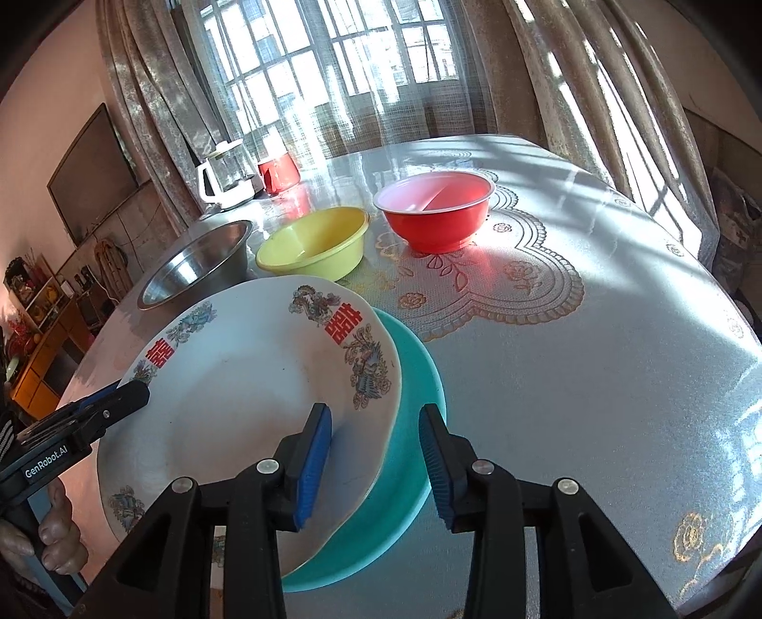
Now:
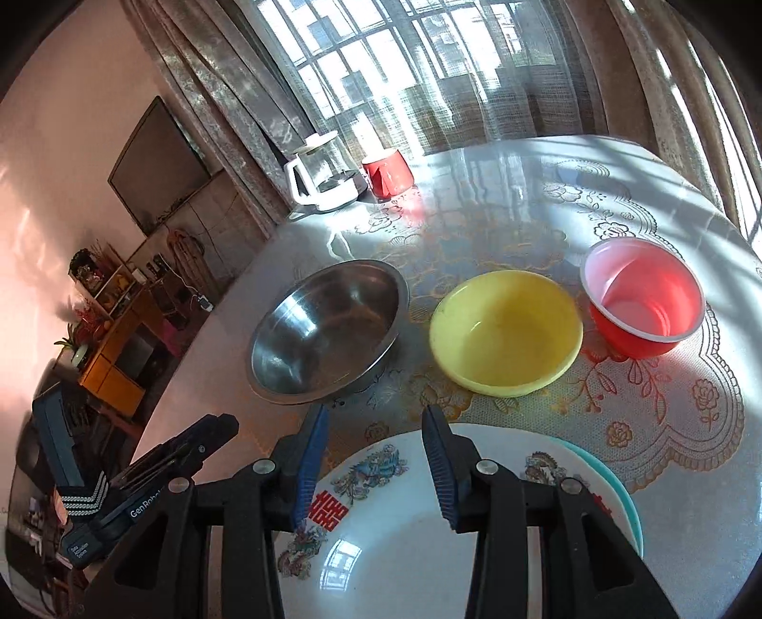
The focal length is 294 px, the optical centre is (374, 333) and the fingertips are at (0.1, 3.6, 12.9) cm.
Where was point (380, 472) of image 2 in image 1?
[198, 320]
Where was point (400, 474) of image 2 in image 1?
[211, 320]
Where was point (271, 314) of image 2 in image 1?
[162, 269]
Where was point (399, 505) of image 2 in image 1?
[209, 347]
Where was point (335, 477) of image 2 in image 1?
[170, 328]
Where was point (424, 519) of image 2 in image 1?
[228, 359]
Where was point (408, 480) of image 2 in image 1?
[216, 325]
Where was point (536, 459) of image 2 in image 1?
[301, 291]
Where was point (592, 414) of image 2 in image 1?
[386, 290]
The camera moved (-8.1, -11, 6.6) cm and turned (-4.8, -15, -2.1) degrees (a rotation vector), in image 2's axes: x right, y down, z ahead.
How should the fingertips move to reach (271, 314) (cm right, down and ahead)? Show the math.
Same point in image 1: (162, 269)
Lens distortion: too large to triangulate
Depth by eye ≈ 31.5 cm
Right of the camera ≈ -11.5 cm
Down from the camera ≈ -2.1 cm
Offset = (right, down, depth) - fingertips = (-11.5, -2.1, 31.5) - (0.1, 3.6, 12.9) = (-11.6, -5.7, 18.6) cm
Would the fingertips close on that exact spot? no
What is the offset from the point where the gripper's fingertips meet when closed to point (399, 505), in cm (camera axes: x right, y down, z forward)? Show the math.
Same point in image 1: (209, 347)
Lens distortion: too large to triangulate
Depth by eye ≈ 15.0 cm
Right of the camera ≈ 1.5 cm
Down from the camera ≈ 10.1 cm
Offset = (right, down, depth) - fingertips = (1.5, 10.1, 15.0) - (0.1, 3.6, 12.9) = (1.4, 6.5, 2.1) cm
Would the fingertips close on that exact spot? no
